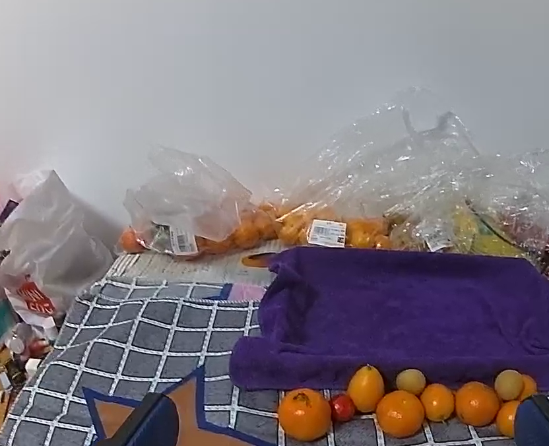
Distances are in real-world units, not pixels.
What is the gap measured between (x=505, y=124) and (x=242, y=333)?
0.529m

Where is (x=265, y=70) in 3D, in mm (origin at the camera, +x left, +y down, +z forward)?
(20, -234, 595)

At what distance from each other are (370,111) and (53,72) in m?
0.551

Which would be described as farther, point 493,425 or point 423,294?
point 423,294

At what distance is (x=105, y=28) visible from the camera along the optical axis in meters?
0.581

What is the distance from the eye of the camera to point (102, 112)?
636mm

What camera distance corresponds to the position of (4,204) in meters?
0.711

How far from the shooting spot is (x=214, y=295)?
48.6 cm

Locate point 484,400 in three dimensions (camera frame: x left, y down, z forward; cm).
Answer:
(-17.5, 14.8, 28.7)

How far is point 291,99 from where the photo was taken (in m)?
0.608

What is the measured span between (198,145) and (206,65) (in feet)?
0.427

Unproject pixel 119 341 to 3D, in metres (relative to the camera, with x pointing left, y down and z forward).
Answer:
(0.172, 0.121, 0.405)

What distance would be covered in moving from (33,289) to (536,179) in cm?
78.1

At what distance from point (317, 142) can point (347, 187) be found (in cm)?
9.2

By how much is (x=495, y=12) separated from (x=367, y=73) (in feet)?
0.786

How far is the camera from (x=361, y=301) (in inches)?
18.37

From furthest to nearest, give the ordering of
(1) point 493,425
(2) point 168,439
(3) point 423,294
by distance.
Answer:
(3) point 423,294 → (1) point 493,425 → (2) point 168,439

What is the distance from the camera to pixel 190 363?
38.7 cm

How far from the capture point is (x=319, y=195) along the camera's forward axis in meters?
0.602

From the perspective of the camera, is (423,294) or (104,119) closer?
(423,294)

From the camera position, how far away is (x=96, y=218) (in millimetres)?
713

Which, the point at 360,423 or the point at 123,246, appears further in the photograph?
the point at 123,246

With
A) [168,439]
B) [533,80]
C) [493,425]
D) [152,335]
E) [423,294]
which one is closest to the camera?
[168,439]
